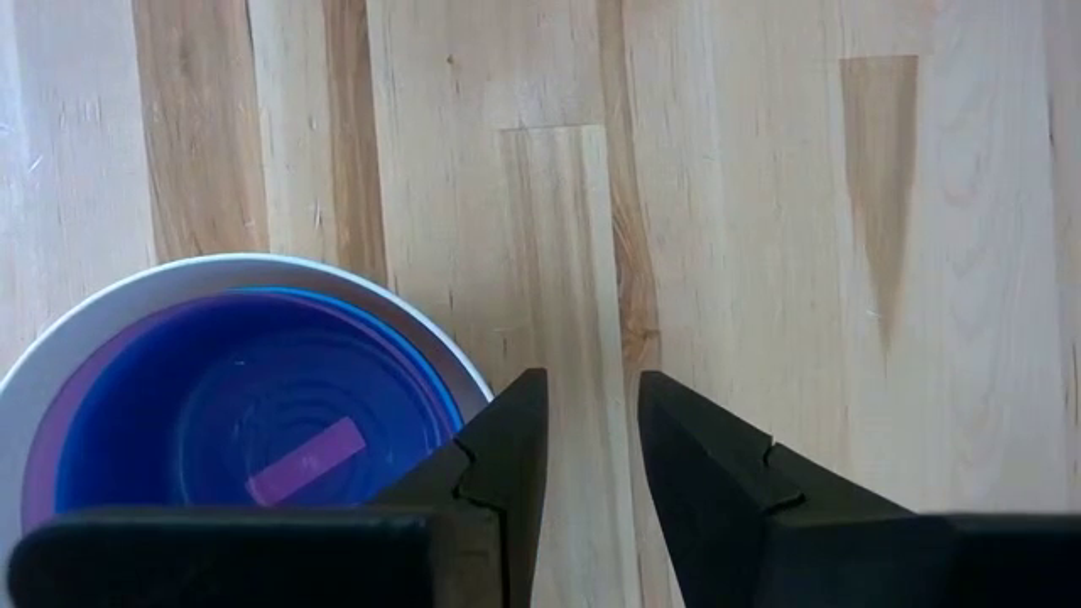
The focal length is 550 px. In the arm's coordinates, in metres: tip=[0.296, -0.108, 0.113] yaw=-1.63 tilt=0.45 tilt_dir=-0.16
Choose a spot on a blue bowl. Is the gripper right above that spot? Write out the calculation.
Blue bowl: pixel (267, 404)
Spot straight below the gripper: (559, 386)
Offset right in the picture ≈ -0.105 m
Offset up in the picture ≈ -0.006 m
Picture right, in the arm's axes = (cos(yaw), sin(yaw)) = (cos(-1.63), sin(-1.63)) = (-0.059, -0.998)
Picture up, in the arm's axes = (-sin(yaw), cos(yaw)) = (0.998, -0.059)
Move = offset right × picture right + offset up × picture up = -0.105 × (-0.059, -0.998) + (-0.006) × (0.998, -0.059) = (0.000, 0.105) m
New position = tip + move = (0.296, -0.108) + (0.000, 0.105) = (0.296, -0.003) m
Length of the move = √(0.000² + 0.105²) = 0.105 m
Lined up (within 0.02 m)? 0.105 ≥ 0.02, so no
